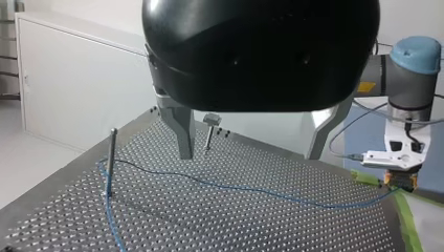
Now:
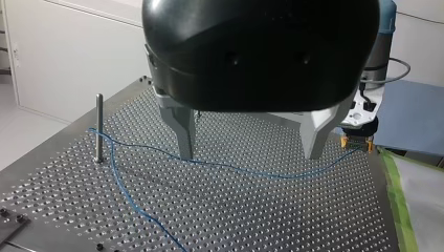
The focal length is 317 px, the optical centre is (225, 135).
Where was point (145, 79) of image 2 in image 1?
[155, 110]
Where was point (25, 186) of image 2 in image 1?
[31, 221]
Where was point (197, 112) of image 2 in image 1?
[206, 144]
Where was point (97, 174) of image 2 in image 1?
[105, 210]
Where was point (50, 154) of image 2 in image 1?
[59, 187]
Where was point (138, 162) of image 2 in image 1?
[147, 197]
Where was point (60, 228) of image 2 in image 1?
out of view
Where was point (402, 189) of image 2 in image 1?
[416, 230]
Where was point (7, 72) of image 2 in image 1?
[17, 98]
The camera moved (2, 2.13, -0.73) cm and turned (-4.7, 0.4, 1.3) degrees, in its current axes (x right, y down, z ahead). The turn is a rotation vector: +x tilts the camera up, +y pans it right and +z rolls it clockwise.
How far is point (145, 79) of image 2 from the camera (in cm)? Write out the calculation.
Same point in image 1: (155, 110)
Lens distortion: small
With the camera's turn undone = (155, 110) rotated by (4.7, -0.4, -1.3) degrees = (151, 85)
Shift in x = 151 - 145 = 6 px, too small to triangulate
Depth: about 108.5 cm
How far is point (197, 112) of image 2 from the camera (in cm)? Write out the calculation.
Same point in image 1: (206, 144)
Lens distortion: small
With the camera's turn undone = (206, 144) rotated by (4.7, -0.4, -1.3) degrees = (204, 118)
Shift in x = 204 - 197 = 7 px, too small to triangulate
Depth: about 95.9 cm
